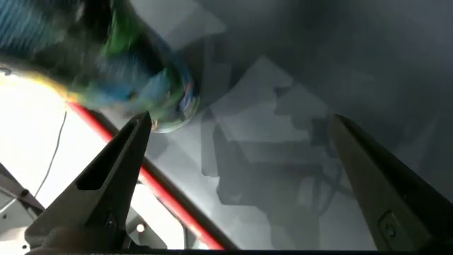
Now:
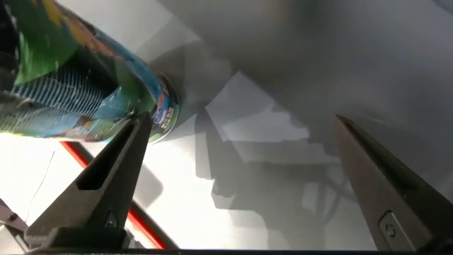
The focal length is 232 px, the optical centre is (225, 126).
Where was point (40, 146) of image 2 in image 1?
[54, 110]
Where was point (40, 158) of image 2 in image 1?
[54, 121]
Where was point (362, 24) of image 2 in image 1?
out of view
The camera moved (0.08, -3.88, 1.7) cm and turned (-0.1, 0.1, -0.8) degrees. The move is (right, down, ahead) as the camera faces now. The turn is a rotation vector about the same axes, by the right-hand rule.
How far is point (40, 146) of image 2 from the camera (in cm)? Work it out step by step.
Same point in image 1: (54, 110)
Lens distortion: small
Corrected for the turn = (54, 110) rotated by (0.1, -0.1, 0.8) degrees = (54, 107)
Shift in y = 107 - 146 = -39 px
Pixels from centre = 107 - 126 = -19 px
Depth = (focal length · move down - pixels from centre · move ahead) / shift = (232 · (-3.88) - (-19) · 1.7) / (-39) = (-900.16 - (-32.3)) / (-39) = -867.86 / (-39) = 22.3 cm
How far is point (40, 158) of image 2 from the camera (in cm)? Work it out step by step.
Same point in image 1: (54, 121)
Lens distortion: small
Corrected for the turn = (54, 121) rotated by (0.1, -0.1, 0.8) degrees = (53, 118)
Shift in y = 118 - 158 = -40 px
Pixels from centre = 118 - 126 = -8 px
Depth = (focal length · move down - pixels from centre · move ahead) / shift = (232 · (-3.88) - (-8) · 1.7) / (-40) = (-900.16 - (-13.6)) / (-40) = -886.56 / (-40) = 22.2 cm
